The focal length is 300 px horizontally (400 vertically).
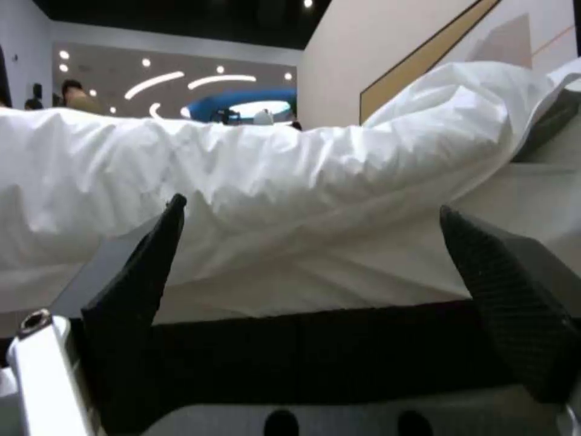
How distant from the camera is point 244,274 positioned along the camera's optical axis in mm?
406

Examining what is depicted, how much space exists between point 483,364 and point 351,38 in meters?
2.298

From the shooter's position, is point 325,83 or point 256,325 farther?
point 325,83

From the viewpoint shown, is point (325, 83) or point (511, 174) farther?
point (325, 83)

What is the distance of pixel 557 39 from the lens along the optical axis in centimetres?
89.7

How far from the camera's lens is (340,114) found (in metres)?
2.605

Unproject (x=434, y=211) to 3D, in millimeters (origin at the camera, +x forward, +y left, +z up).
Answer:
(487, -238, 8)

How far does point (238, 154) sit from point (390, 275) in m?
0.277

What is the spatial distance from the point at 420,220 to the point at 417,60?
4.571ft

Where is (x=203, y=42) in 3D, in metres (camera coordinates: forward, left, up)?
(4.119, 1.224, 1.851)

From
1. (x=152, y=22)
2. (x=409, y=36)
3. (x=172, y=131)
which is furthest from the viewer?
(x=152, y=22)

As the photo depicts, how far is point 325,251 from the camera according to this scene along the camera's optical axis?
17.07 inches

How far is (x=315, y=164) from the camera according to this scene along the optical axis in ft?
1.371

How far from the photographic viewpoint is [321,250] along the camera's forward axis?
1.416ft

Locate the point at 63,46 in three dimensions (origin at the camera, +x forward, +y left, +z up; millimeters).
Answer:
(3699, 2874, 1629)

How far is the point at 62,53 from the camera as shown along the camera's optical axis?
371.2 centimetres

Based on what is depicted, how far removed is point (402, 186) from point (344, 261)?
0.404ft

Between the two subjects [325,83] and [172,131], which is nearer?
[172,131]

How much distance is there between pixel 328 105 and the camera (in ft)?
9.487

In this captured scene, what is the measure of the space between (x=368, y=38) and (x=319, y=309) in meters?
2.080

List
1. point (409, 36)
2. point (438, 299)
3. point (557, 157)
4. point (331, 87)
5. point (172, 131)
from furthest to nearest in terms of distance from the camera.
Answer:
point (331, 87), point (409, 36), point (557, 157), point (438, 299), point (172, 131)

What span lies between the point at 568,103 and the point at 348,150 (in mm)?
634

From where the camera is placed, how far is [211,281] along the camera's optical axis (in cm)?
39.8
